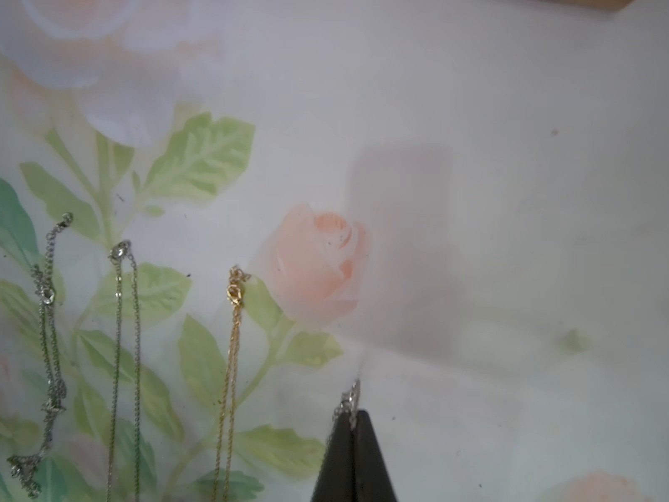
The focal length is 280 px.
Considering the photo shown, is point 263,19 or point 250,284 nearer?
point 263,19

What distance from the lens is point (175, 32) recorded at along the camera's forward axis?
0.119m

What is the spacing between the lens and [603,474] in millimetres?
112

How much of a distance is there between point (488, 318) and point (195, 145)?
0.142 meters

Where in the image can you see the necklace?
[351,397]

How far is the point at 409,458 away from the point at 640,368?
0.339 ft

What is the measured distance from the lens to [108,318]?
0.159m

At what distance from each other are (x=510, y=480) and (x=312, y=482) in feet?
0.330

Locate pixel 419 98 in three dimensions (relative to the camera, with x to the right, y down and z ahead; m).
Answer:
(0.031, -0.051, 0.102)

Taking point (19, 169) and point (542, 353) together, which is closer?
point (542, 353)

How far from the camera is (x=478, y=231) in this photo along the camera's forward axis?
106mm

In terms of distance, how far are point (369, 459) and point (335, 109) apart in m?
0.108

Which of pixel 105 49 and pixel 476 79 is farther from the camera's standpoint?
pixel 105 49

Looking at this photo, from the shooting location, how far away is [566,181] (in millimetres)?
96

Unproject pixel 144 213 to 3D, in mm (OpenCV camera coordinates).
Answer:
(-89, -16, 140)

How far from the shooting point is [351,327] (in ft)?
0.416

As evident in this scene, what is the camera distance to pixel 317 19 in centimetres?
10.6

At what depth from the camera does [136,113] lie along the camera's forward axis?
0.131m
